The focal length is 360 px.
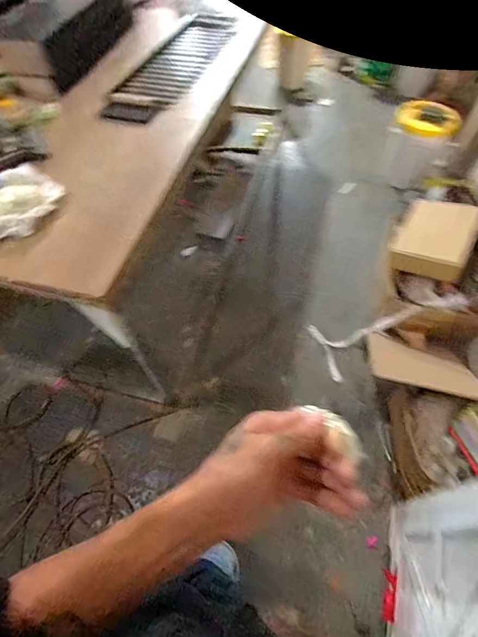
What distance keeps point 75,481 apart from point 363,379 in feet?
4.23

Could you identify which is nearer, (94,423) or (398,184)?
(94,423)

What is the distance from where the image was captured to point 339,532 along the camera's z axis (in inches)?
49.75

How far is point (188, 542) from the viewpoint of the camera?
0.26 m

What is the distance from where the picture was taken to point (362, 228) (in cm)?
184.0

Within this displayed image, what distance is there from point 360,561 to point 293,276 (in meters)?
1.29

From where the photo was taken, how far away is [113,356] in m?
1.55

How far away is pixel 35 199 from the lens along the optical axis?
909mm

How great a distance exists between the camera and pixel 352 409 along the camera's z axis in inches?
63.52

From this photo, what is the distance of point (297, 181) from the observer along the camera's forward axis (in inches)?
91.18

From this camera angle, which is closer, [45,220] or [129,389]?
[45,220]

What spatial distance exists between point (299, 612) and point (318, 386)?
837mm

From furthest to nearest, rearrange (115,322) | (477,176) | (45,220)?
(477,176) > (115,322) > (45,220)

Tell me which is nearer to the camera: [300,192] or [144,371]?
[144,371]

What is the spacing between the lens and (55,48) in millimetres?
1365

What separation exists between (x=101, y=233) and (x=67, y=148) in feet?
1.04

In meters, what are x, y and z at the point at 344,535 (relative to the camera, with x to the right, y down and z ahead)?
(0.374, 0.769, 1.258)

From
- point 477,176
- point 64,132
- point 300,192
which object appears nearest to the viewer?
point 64,132

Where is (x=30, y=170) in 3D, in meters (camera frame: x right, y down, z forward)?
(-0.590, -0.420, 1.003)

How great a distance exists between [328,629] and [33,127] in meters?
1.92

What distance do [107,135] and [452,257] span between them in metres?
1.45

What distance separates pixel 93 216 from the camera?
101.9cm

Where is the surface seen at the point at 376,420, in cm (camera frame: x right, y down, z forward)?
(58.0, 43.1, 150.2)
